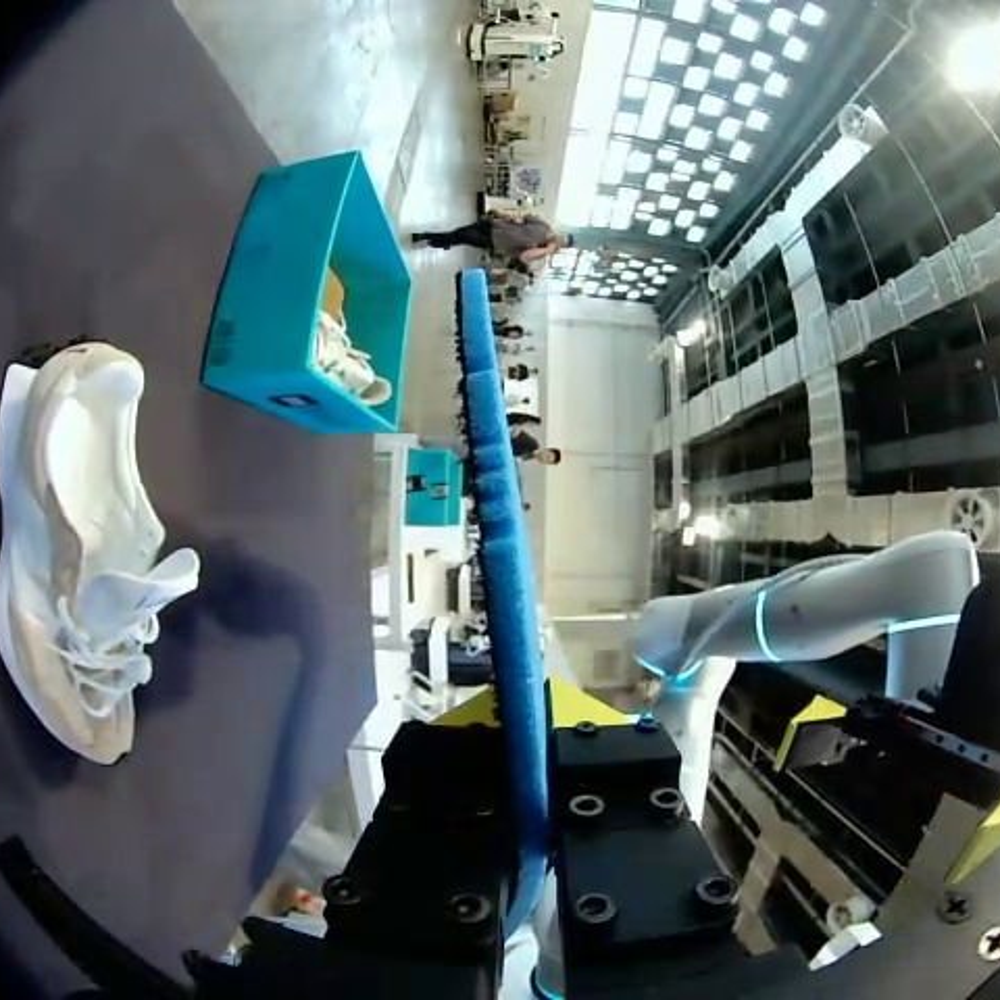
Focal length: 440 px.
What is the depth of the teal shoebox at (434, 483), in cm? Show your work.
True span ≈ 27.4 cm
Edges: (434, 451), (434, 526)
Span in the image = 526 − 451 = 75 px
Distance from the camera = focal length × true span / span in the image = 440 × 27.4 / 75 = 160.7 cm
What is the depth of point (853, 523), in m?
4.978
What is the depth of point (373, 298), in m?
0.713
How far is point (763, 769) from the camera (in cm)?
528.7
